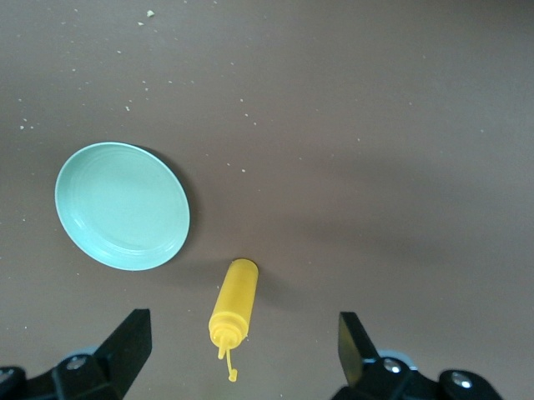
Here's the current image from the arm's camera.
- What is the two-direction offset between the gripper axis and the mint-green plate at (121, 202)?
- 8.2 inches to the left, 0.8 inches up
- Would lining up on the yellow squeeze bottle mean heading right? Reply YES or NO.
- NO
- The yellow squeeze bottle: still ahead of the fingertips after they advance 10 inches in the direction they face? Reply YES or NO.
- NO
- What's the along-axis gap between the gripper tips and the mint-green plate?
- ~12.9 inches
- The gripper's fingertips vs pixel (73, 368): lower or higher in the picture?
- higher
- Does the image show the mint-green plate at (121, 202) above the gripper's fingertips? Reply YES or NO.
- YES
